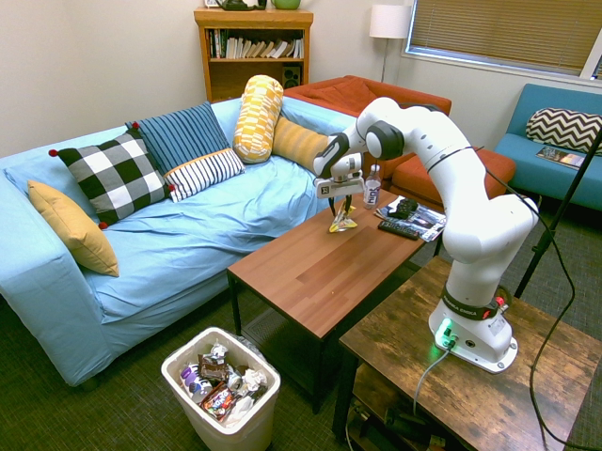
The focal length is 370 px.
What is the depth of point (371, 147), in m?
1.13
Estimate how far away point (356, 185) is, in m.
1.48
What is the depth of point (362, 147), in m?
1.13
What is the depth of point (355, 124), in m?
1.12
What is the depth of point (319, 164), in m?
1.29
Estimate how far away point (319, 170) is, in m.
1.30
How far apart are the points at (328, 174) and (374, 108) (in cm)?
31.7
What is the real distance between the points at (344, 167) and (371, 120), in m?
0.28
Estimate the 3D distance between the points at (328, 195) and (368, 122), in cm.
47.1
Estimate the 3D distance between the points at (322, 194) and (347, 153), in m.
0.33
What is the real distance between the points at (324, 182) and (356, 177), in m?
0.12
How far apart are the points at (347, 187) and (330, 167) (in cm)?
24.5
